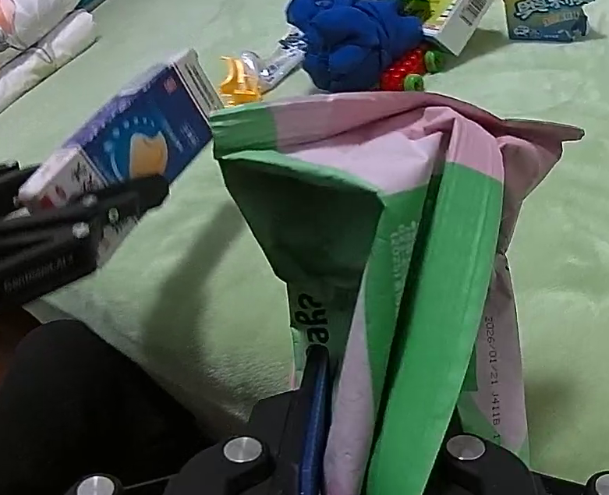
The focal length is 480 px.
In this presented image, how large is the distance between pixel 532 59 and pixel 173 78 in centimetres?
28.2

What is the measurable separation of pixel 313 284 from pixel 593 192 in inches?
7.46

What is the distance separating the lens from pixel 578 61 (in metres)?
0.320

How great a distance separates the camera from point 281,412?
0.089 m

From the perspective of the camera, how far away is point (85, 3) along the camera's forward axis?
1.524 metres

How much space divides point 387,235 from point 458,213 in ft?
0.041

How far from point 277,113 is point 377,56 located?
289 mm

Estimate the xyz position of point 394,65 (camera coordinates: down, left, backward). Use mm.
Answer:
(-148, -71, -364)

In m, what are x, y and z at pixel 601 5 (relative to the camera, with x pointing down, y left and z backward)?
(-0.258, -0.307, -0.386)

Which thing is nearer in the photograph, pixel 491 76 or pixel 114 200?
pixel 114 200

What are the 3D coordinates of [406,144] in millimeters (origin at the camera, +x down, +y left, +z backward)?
(-19, -19, -85)

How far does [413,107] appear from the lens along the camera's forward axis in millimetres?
89

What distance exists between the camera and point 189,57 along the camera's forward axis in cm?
25.5

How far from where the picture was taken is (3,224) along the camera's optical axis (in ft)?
0.493

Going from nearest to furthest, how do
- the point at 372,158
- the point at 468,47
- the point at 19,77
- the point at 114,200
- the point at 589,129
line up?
the point at 372,158, the point at 114,200, the point at 589,129, the point at 468,47, the point at 19,77

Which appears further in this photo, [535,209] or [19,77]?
[19,77]

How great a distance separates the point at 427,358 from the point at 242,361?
18.6 centimetres

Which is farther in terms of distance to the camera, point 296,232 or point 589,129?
point 589,129

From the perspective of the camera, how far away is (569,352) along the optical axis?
0.552 feet

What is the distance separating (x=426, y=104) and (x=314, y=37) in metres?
0.295

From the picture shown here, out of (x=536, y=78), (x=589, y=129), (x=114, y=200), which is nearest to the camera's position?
(x=114, y=200)

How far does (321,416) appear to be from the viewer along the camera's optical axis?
8.8 cm

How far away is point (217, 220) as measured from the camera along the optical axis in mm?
312
